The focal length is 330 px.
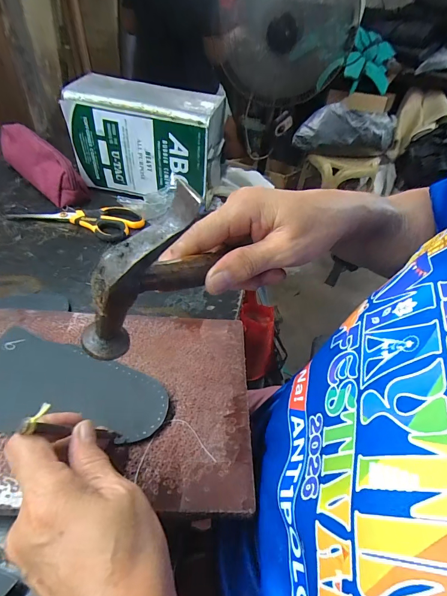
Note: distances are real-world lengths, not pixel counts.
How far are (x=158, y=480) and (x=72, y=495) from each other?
0.088m

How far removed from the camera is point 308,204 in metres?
0.225

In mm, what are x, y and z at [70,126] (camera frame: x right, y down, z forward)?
(-242, -271, 527)

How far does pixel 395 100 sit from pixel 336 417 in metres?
1.768

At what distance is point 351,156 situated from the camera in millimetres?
1489

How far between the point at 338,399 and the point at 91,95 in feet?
1.732

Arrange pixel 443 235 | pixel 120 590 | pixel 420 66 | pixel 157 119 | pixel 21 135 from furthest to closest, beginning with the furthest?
pixel 420 66 → pixel 21 135 → pixel 157 119 → pixel 443 235 → pixel 120 590

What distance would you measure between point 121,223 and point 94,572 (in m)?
0.451

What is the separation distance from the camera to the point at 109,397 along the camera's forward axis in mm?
283

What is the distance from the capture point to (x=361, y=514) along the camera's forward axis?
148 mm

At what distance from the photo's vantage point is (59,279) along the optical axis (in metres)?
0.437

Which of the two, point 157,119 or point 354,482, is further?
point 157,119

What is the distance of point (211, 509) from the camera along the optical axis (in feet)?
0.769

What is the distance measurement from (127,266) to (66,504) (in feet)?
0.398

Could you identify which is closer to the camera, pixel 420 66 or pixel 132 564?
pixel 132 564

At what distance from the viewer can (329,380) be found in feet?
0.709

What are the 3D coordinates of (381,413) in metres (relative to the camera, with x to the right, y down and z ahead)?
(0.080, 0.058, 0.169)

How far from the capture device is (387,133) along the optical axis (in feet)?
4.731

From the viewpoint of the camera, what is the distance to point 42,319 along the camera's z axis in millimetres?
340

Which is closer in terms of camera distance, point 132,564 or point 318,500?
point 132,564

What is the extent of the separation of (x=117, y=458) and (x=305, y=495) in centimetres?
14.2

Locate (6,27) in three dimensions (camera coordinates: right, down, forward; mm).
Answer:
(-1113, -1387, 1717)

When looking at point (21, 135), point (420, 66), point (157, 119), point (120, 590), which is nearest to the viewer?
point (120, 590)
